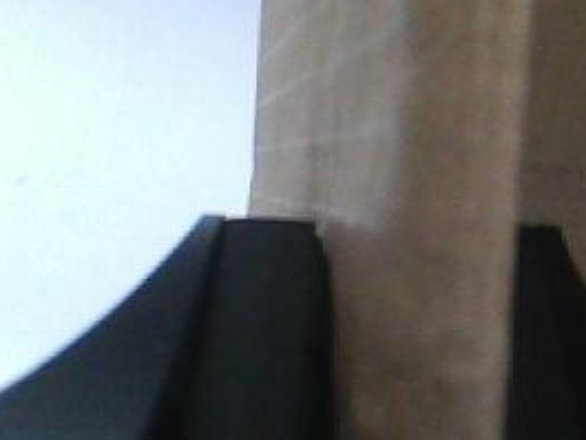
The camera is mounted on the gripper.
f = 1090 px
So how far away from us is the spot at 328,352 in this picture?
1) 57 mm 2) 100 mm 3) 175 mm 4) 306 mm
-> 2) 100 mm
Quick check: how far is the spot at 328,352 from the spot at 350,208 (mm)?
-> 13 mm
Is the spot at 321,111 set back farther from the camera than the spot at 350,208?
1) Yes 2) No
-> 1) Yes
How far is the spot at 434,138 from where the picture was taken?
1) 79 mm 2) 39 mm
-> 1) 79 mm
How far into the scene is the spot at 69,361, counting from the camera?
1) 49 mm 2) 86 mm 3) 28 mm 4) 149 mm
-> 2) 86 mm
